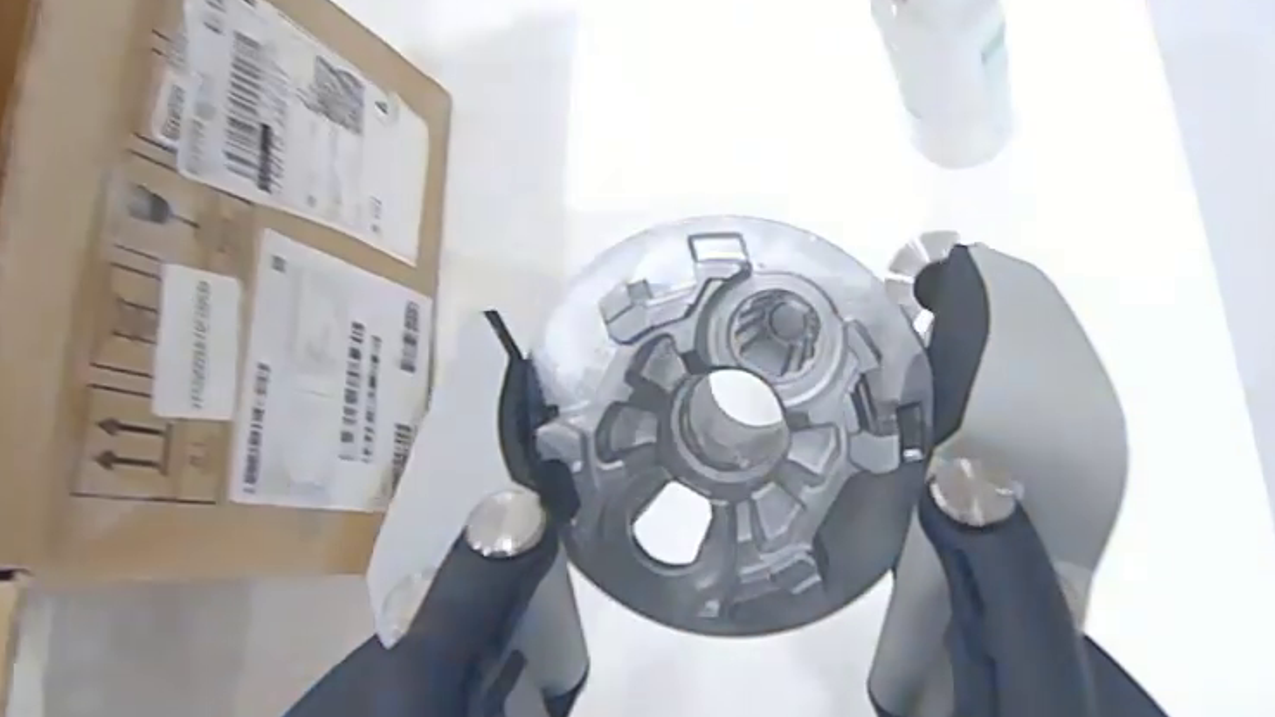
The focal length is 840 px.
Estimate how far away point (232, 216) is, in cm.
29.9
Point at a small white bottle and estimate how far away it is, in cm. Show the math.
Pixel: (949, 35)
Endpoints: (873, 21), (1004, 12)
Apparent size = sqrt((1004 - 873)**2 + (21 - 12)**2) = 131 px
Physical size ~ 3.9 cm
Depth = focal length * physical size / apparent size = 840 * 3.9 / 131 = 25.0 cm
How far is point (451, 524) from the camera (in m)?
0.09
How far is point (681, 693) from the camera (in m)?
0.32
